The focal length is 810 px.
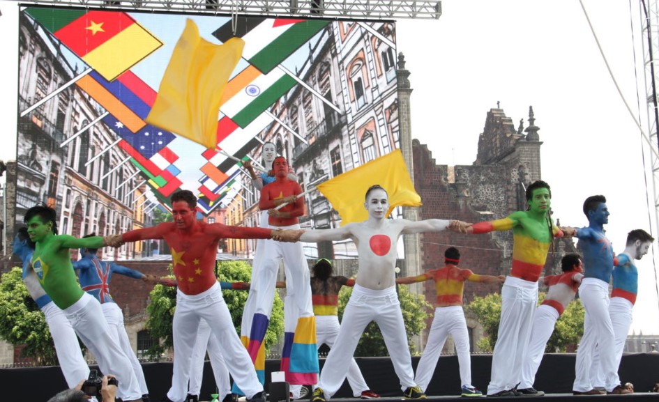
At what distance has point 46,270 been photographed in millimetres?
7988

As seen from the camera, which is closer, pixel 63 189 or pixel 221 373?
pixel 221 373

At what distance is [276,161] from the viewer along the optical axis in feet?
30.3

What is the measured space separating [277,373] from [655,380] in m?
7.63

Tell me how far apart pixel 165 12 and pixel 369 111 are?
303 inches

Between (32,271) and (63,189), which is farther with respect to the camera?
(63,189)

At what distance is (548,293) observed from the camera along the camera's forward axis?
10.0 meters

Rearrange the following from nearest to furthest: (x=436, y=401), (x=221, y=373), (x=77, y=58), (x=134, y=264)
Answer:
(x=436, y=401) → (x=221, y=373) → (x=77, y=58) → (x=134, y=264)

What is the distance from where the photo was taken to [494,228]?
8.28 m

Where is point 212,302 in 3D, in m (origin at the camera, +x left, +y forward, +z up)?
(1.13, 7.81, -0.97)

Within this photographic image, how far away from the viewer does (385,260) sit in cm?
805

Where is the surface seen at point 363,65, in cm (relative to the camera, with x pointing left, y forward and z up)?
(-120, 2842, 477)

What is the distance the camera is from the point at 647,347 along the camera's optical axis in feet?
248

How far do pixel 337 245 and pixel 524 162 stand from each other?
14.9 metres

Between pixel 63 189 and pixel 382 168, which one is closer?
pixel 382 168

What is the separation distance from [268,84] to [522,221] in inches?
782

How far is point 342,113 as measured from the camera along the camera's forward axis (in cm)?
2816

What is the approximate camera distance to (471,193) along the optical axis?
40875mm

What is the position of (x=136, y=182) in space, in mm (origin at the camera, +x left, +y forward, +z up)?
(6383, 26797, 599)

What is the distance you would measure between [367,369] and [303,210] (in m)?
3.97

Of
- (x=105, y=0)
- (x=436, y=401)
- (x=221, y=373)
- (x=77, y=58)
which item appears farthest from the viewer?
(x=77, y=58)

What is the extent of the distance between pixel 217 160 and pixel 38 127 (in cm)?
641

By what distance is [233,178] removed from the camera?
27.1 meters
